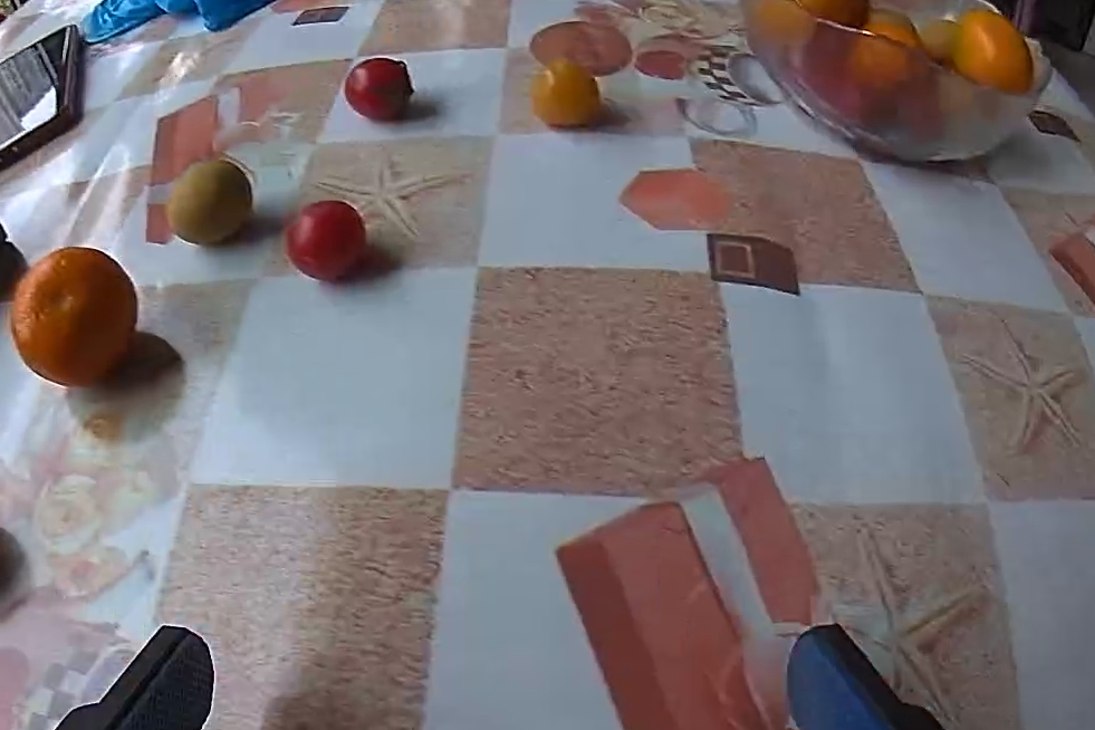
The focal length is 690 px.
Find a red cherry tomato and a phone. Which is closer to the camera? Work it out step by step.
Red cherry tomato: at (325, 241), depth ~ 16.9 cm
Phone: at (27, 101), depth ~ 27.0 cm
Depths: 16.9 < 27.0
Closer: red cherry tomato
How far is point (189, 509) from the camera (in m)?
0.15
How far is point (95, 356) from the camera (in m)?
0.16
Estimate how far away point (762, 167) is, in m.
0.20
